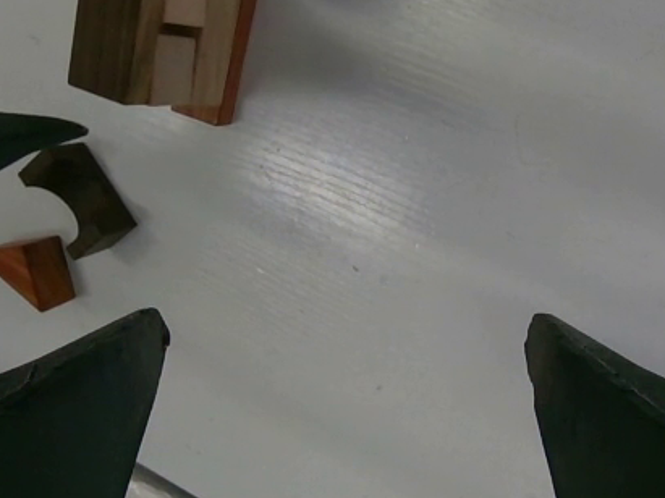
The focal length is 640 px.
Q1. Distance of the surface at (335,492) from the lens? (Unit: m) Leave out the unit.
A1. 0.38

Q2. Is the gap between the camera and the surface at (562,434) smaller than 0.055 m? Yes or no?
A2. No.

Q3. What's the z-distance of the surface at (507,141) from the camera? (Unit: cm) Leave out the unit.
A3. 29

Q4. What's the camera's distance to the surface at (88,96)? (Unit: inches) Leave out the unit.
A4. 15

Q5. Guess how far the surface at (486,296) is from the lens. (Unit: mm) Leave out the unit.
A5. 316

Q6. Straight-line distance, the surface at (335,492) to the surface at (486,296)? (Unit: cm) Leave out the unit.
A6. 16

